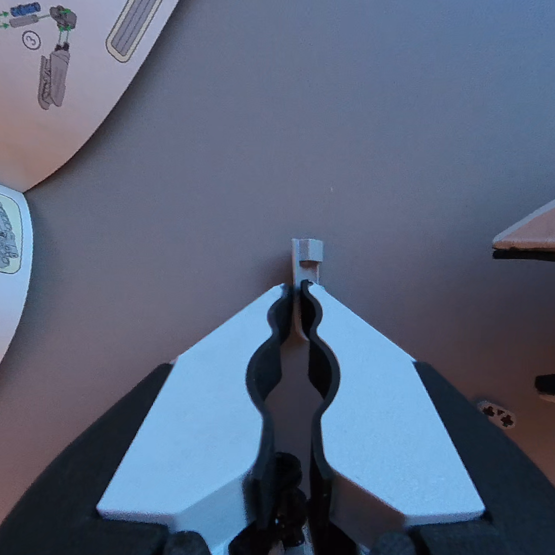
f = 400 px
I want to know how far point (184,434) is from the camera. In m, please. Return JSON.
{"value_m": 0.076}

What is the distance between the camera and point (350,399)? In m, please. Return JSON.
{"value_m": 0.082}

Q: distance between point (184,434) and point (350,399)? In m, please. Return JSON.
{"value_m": 0.034}

